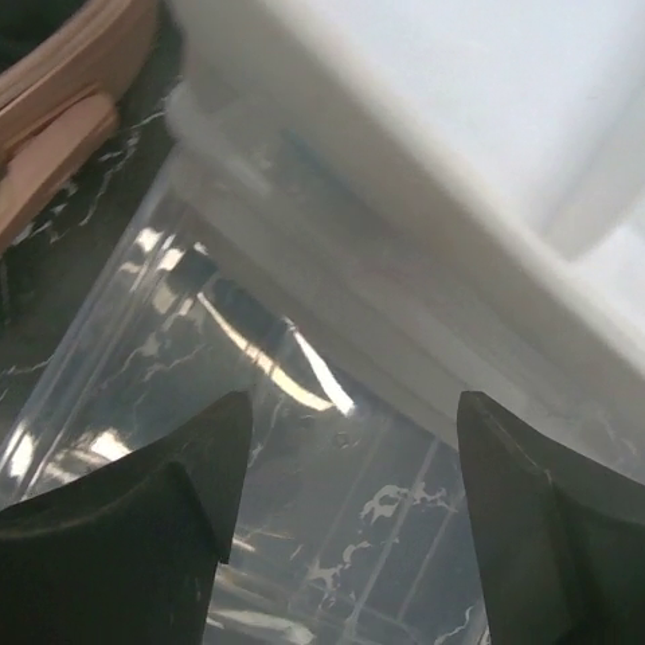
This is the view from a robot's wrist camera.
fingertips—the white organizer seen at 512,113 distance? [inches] About 3.1in straight-line.
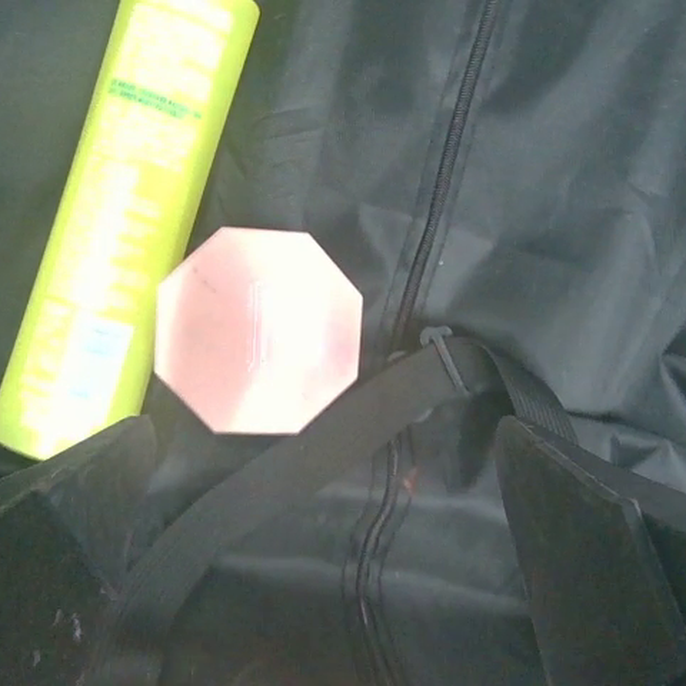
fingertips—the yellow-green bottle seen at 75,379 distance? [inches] About 4.0in straight-line.
